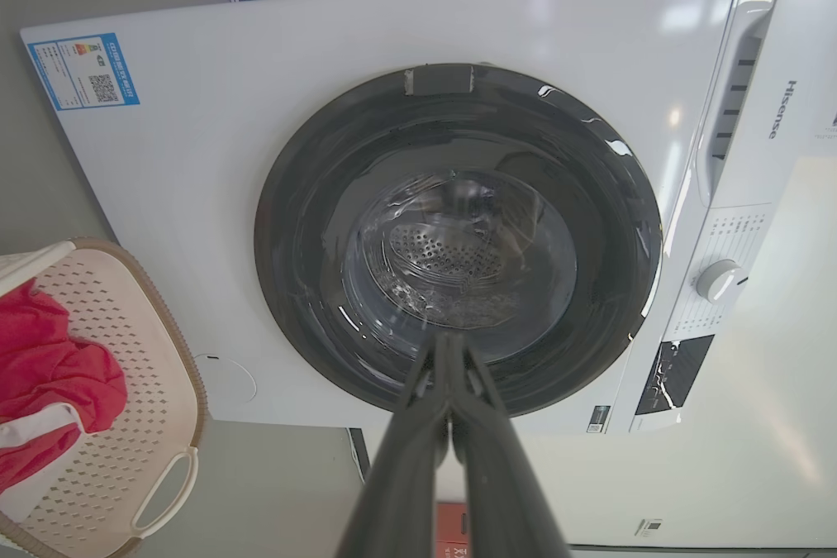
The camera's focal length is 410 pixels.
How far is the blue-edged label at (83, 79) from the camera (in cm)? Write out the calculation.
Real size ≈ 7.6 cm
Edge pixels: (78, 37), (87, 107)
Apparent size = √((87 − 78)² + (107 − 37)²) = 71 px
Distance from the camera = focal length × real size ÷ apparent size = 410 × 7.6 ÷ 71 = 43.9 cm
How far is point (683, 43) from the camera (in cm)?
41.4
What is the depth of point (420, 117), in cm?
44.0
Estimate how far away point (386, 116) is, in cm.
44.0
